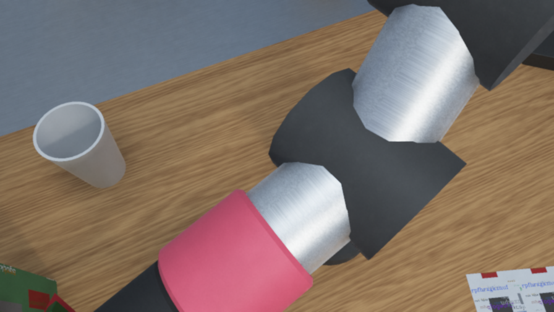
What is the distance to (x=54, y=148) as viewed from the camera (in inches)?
16.33

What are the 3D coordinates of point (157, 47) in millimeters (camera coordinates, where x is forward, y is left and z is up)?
(1405, 440, 399)

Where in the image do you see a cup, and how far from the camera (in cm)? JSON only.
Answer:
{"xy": [76, 137], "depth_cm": 44.3}

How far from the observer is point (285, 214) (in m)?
0.208

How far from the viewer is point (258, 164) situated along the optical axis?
19.08 inches

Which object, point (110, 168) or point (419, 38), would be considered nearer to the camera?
point (419, 38)

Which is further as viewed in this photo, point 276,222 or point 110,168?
point 110,168

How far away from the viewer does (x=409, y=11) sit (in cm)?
19.5

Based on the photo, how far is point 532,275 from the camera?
427 millimetres

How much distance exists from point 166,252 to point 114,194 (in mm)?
284

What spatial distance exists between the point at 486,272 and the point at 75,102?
49.0 centimetres

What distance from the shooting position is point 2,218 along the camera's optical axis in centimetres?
44.8

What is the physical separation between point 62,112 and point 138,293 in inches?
11.19

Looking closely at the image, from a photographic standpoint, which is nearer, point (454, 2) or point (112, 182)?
point (454, 2)

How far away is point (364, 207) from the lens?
0.204m

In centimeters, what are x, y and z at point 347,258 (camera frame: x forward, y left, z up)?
(40.5, -7.6, -10.9)

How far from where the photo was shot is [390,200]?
0.196 m

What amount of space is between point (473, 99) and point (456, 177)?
0.429 ft
